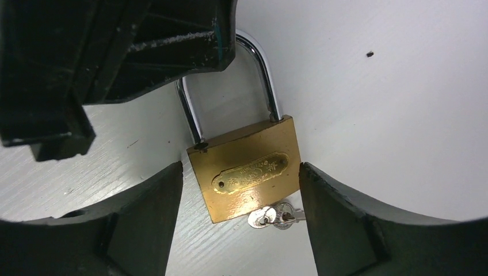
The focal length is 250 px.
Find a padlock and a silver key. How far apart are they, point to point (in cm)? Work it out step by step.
Padlock: pixel (244, 161), depth: about 14.7 cm
Silver key: pixel (261, 218), depth: about 18.1 cm
Gap across the image: about 4.6 cm
Depth gap = 18.1 - 14.7 = 3.4 cm
Total distance = sqrt(gap across the image^2 + depth gap^2) = sqrt(4.6^2 + 3.4^2) = 5.7 cm
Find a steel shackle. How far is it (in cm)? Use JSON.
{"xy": [244, 40], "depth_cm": 14.0}
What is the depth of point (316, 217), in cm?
11.4
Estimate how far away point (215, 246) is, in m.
0.178
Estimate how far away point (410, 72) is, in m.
0.186
